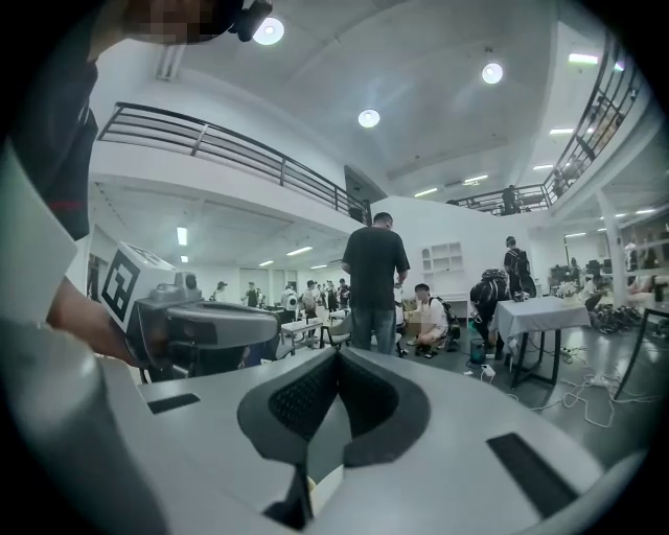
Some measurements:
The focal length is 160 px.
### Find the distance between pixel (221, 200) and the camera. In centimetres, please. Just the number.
187.9

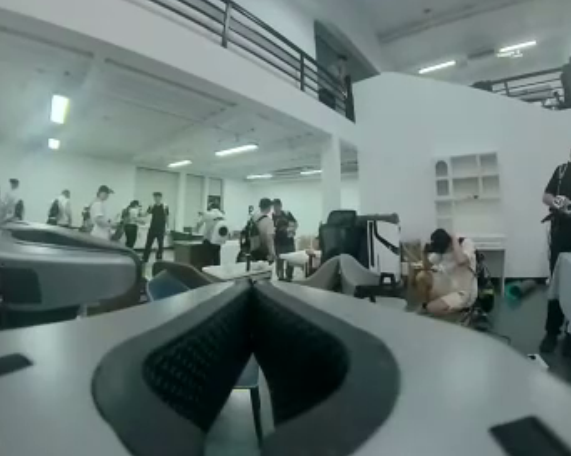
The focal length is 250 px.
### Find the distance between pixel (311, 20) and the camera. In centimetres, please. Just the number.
392.3

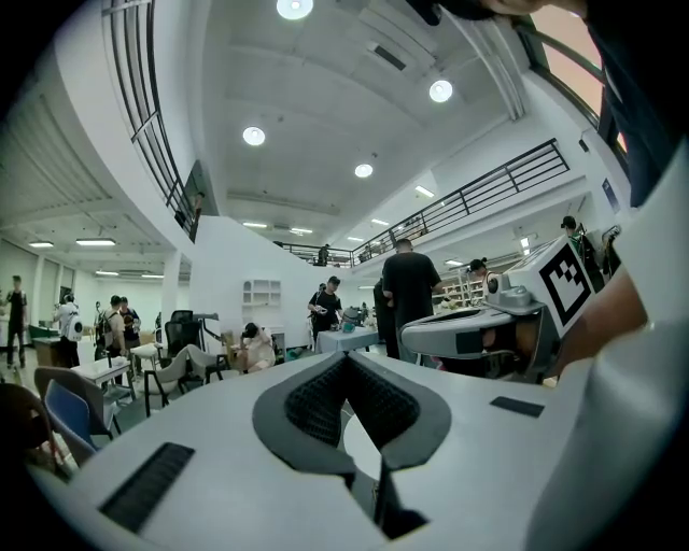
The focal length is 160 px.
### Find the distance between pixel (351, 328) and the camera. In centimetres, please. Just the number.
236.1

